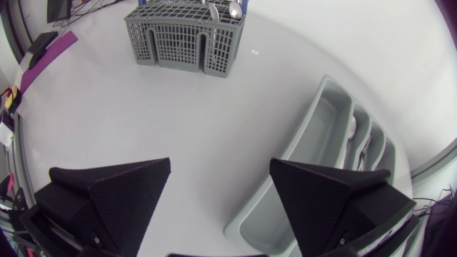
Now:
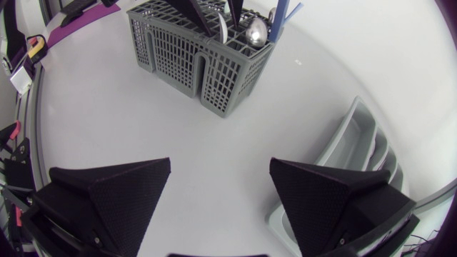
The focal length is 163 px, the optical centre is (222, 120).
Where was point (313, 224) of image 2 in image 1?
on the gripper
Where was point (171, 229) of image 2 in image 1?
[143, 247]
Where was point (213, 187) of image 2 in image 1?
[171, 205]
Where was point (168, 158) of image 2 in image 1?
on the gripper
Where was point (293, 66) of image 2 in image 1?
[248, 58]
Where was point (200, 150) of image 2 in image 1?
hidden
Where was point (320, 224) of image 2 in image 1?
on the gripper
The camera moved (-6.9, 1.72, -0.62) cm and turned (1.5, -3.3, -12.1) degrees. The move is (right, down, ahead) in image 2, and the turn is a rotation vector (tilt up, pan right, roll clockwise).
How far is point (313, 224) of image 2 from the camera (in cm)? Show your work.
Same point in image 1: it moves with the camera, so can't triangulate
Depth: about 5.2 cm
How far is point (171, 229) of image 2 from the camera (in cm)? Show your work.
Same point in image 1: (143, 247)
Lens distortion: too large to triangulate
Depth: about 15.8 cm
